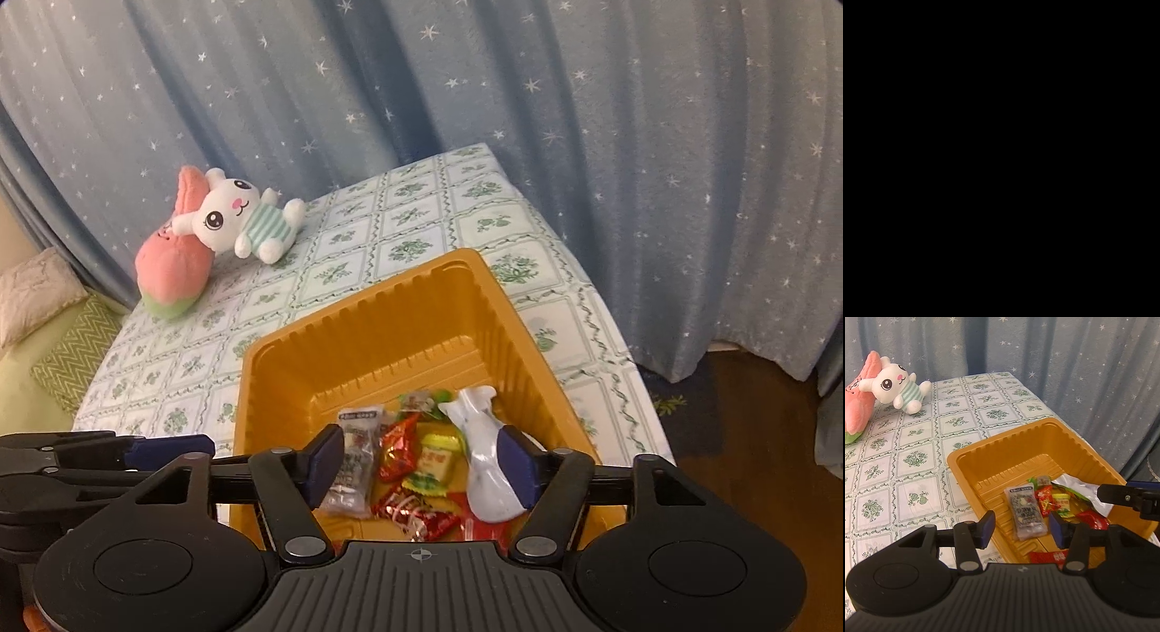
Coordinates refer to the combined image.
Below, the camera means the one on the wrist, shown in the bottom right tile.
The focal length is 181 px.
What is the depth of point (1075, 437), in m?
0.31
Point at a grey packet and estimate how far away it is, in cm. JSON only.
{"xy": [1026, 511], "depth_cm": 25.4}
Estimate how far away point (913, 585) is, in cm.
4.3
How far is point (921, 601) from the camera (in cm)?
3.8
